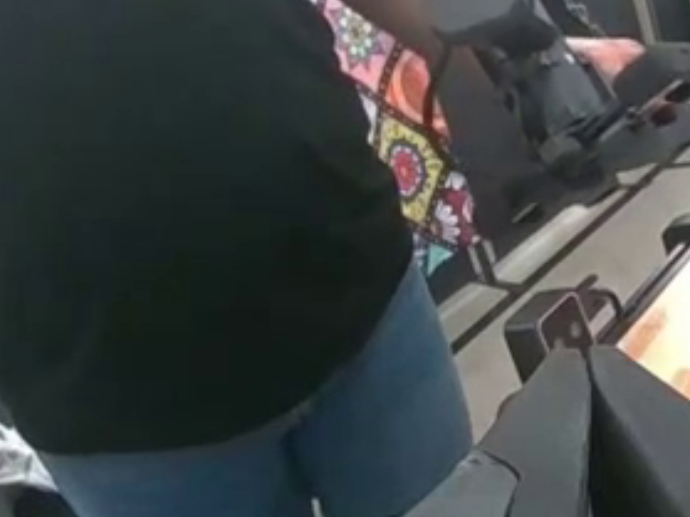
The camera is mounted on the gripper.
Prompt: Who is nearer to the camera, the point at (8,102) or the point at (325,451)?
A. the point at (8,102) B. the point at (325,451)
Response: A.

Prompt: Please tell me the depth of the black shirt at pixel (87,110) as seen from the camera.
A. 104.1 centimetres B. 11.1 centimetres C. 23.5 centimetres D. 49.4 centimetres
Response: D.

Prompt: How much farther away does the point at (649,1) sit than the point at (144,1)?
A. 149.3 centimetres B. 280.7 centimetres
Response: B.

